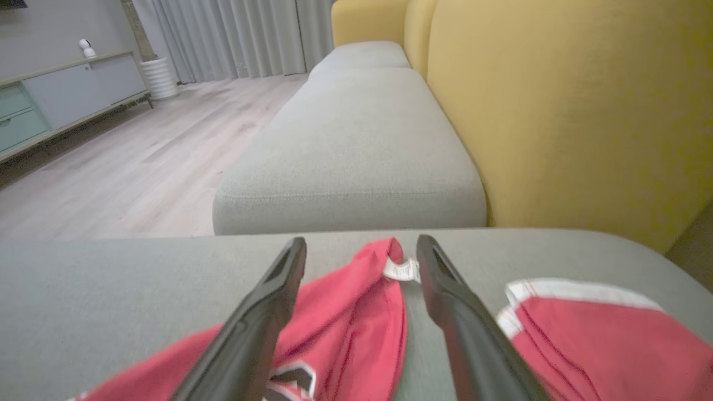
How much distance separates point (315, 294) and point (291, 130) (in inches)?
22.33

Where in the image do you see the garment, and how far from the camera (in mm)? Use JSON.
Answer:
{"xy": [585, 334], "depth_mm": 180}

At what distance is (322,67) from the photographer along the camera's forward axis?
1559 mm

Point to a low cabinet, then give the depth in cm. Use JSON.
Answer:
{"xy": [67, 94], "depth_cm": 179.7}

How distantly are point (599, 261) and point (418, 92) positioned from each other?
80.7 centimetres

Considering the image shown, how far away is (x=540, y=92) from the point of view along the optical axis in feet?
1.255

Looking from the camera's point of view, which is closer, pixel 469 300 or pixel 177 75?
pixel 469 300

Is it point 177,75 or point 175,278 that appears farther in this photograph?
point 177,75

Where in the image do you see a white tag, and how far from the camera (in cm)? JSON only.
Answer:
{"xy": [403, 269], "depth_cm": 28.6}

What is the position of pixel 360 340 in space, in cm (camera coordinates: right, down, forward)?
(0.3, 9.9, 23.1)

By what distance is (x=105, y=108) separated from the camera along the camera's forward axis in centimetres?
209.3

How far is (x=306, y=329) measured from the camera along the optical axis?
0.214 metres

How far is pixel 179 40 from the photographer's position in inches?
125.48

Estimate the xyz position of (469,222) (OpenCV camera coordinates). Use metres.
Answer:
(0.214, -0.001, 0.521)

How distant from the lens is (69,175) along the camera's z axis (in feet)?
5.011

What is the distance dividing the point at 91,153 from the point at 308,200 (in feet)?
7.029

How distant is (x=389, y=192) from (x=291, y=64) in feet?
11.374

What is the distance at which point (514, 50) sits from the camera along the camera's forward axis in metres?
0.450

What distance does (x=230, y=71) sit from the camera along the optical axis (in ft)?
11.133

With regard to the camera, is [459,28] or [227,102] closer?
[459,28]
